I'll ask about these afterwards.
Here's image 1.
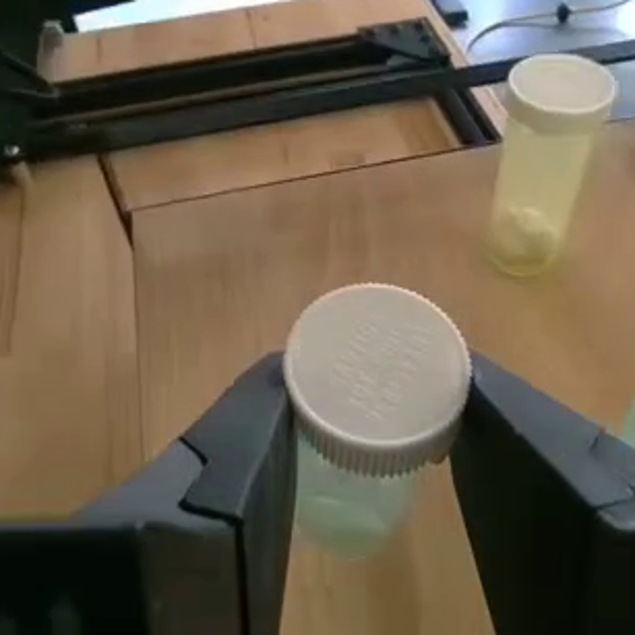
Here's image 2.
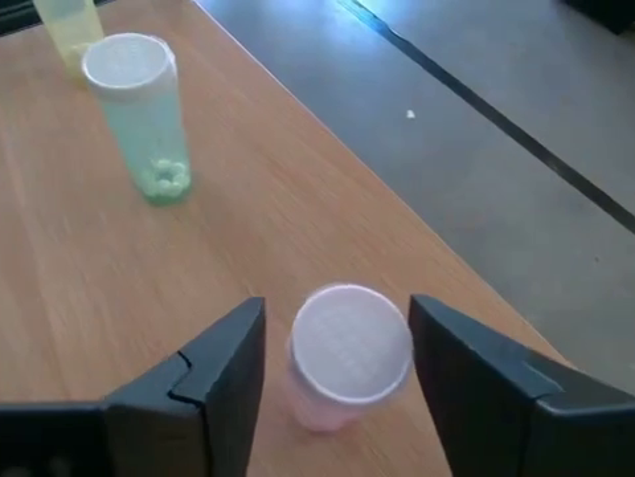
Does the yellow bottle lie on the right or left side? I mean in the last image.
Left.
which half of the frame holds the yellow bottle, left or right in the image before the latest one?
Right.
